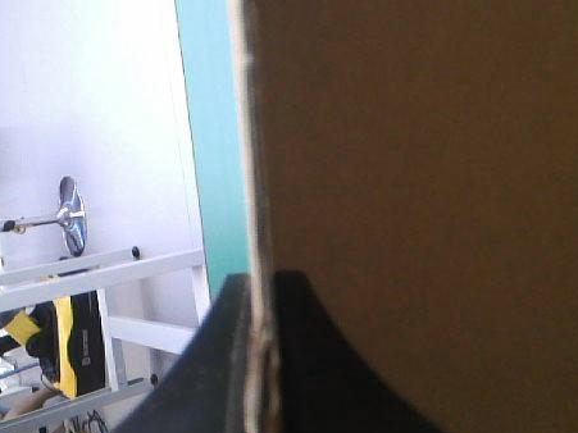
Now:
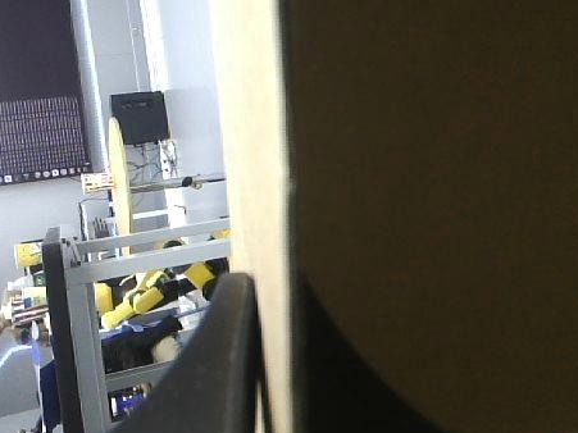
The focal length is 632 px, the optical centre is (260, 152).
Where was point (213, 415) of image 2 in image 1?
on the gripper
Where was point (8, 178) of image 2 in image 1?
out of view
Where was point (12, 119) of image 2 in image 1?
out of view
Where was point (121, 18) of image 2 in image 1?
out of view
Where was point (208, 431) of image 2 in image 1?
on the gripper
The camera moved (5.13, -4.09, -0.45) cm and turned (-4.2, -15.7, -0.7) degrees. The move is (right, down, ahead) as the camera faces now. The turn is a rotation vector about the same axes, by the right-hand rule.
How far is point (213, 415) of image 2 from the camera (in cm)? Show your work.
Same point in image 1: it moves with the camera, so can't triangulate
Depth by eye ≈ 7.2 cm
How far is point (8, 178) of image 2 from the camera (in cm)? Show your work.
Same point in image 1: out of view, so can't triangulate
Depth by eye ≈ 463.0 cm
